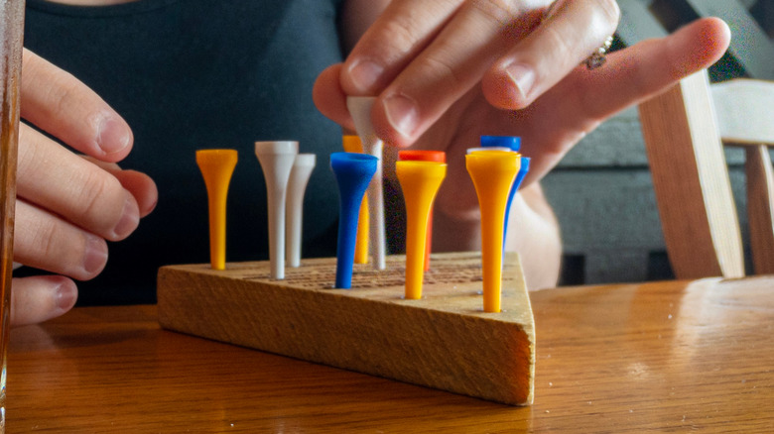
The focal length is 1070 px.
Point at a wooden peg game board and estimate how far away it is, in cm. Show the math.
Location: (366, 321)
Edges: (158, 291), (533, 342)
Apparent span = √((533 - 158)² + (342 - 291)²) = 378 px
True span ≈ 9.1 cm
Depth = focal length · true span / apparent span = 1070 · 9.1 / 378 = 25.8 cm
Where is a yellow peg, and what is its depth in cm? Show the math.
Location: (493, 214)
Edges: (491, 311), (493, 151)
Apparent span = √((493 - 491)² + (311 - 151)²) = 160 px
True span ≈ 3.6 cm
Depth = focal length · true span / apparent span = 1070 · 3.6 / 160 = 24.1 cm
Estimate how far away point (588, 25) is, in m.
0.29
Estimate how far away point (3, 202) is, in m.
0.20
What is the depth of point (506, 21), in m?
0.30
